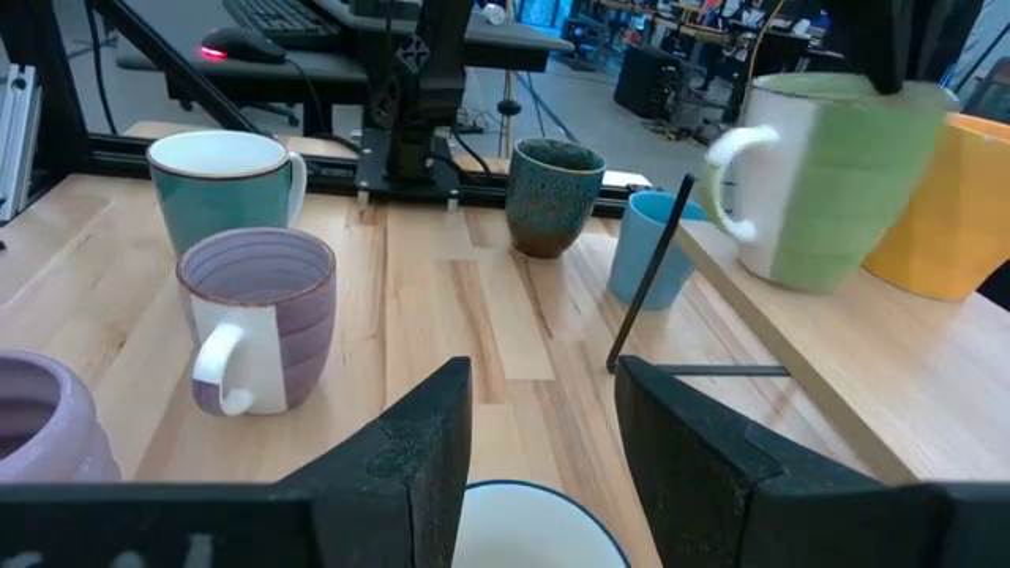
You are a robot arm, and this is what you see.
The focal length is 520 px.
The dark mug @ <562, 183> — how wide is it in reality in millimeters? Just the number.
91

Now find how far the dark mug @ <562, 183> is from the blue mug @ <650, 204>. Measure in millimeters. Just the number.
97

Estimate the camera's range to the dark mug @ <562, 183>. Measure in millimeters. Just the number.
510

